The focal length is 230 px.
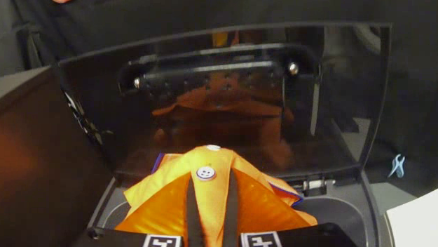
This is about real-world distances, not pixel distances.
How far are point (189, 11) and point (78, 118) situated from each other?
1.820 ft

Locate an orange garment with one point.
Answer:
(212, 199)

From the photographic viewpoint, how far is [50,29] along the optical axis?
0.757 m

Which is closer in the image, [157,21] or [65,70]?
[65,70]

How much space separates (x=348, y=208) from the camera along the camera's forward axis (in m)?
0.269

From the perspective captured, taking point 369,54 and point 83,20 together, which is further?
point 83,20

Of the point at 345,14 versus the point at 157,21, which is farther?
the point at 157,21

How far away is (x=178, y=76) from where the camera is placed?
0.240 metres

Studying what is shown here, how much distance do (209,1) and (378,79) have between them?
1.913 ft

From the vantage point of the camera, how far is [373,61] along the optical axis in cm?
22.1

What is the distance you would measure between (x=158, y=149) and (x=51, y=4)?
0.962m

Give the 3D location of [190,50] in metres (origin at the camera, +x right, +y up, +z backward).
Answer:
(-0.029, 0.085, -0.222)

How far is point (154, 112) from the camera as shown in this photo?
0.893 feet

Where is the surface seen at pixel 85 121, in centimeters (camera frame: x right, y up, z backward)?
(-19.1, -0.6, -28.8)

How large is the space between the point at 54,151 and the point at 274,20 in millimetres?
691

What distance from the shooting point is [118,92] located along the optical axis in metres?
0.256

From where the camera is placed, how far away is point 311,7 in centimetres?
57.3

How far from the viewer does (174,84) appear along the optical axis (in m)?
0.247
